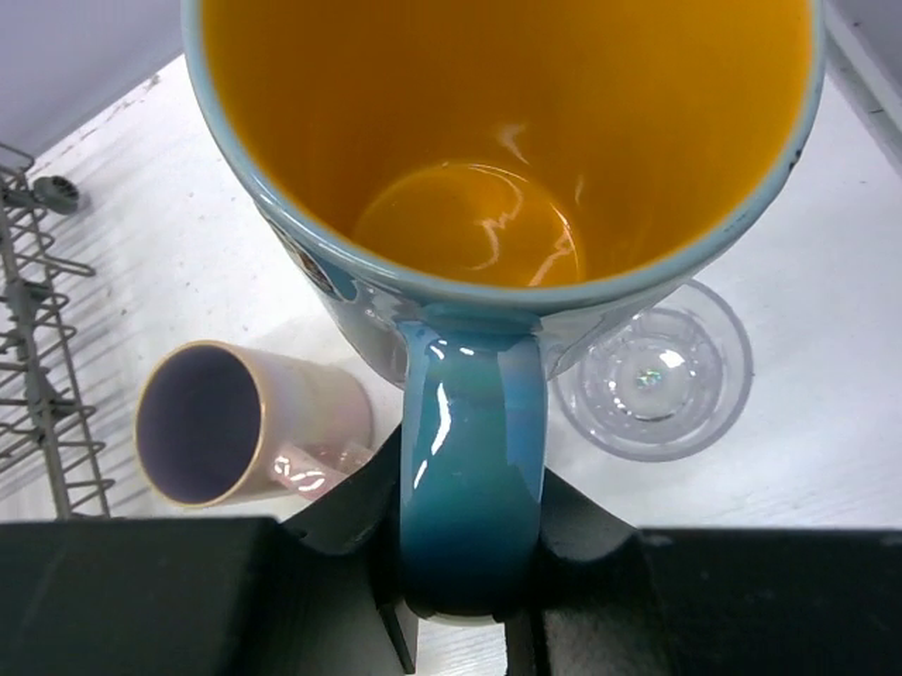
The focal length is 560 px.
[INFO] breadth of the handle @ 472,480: 19 millimeters
